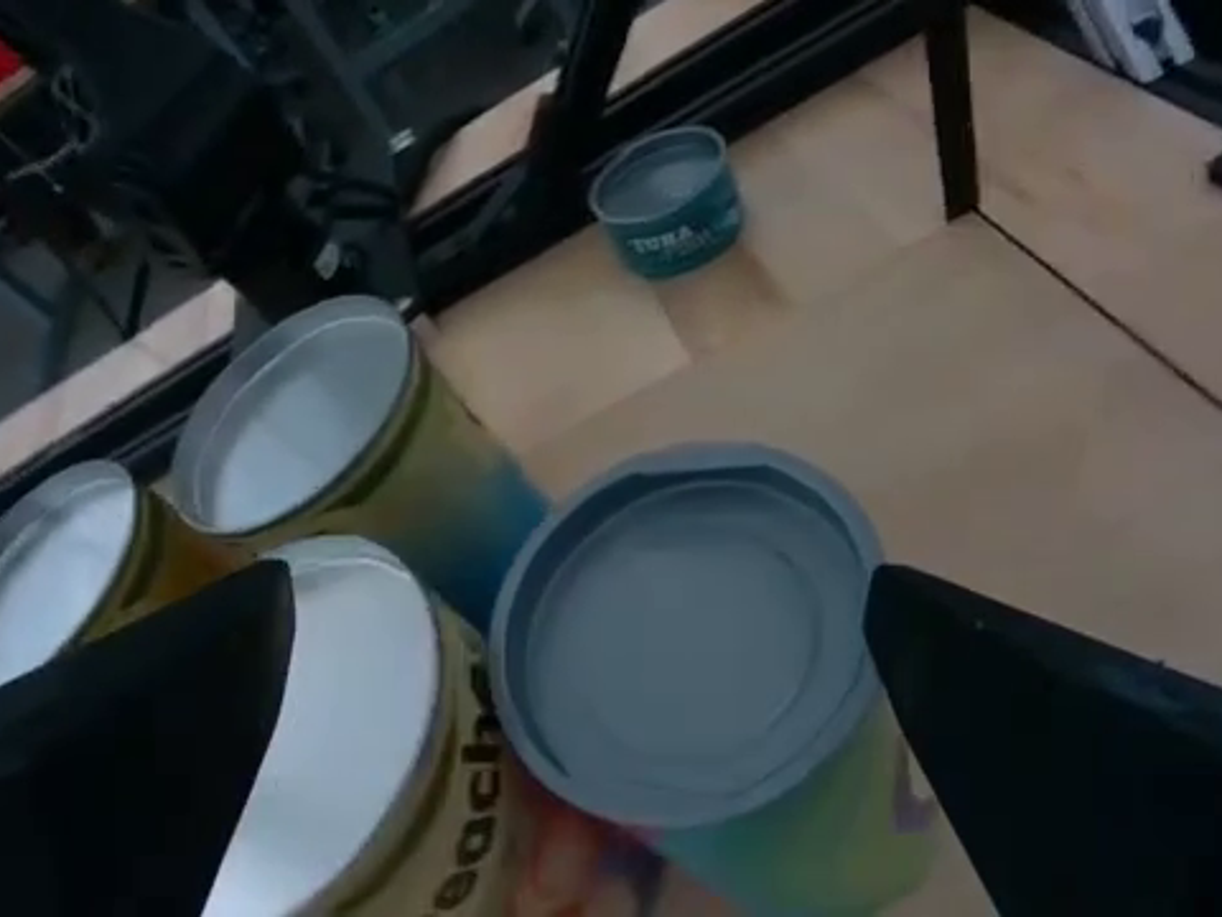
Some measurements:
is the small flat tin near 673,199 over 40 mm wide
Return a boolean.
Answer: True
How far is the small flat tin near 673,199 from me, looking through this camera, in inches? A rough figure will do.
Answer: 14 in, roughly.
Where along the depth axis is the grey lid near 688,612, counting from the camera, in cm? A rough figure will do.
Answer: Approximately 13 cm.
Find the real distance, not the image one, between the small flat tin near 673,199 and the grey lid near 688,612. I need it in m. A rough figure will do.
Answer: It's about 0.27 m.
